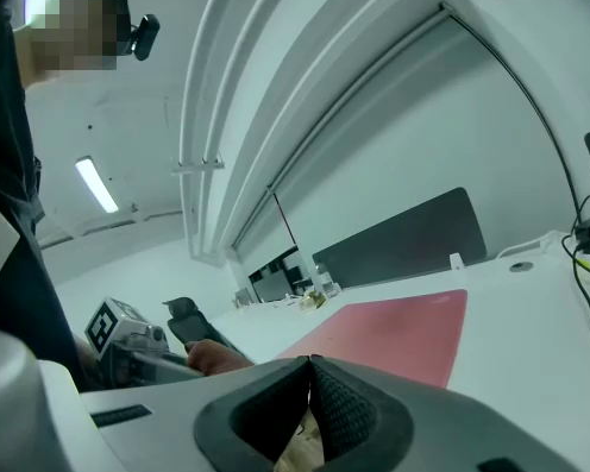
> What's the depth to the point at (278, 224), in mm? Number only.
1764
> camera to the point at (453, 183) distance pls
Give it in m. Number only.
0.607
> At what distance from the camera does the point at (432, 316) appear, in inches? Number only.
11.9
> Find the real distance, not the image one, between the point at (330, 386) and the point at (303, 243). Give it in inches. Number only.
57.3
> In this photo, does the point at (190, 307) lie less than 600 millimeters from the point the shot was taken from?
Nope
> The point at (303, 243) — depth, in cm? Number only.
152.4
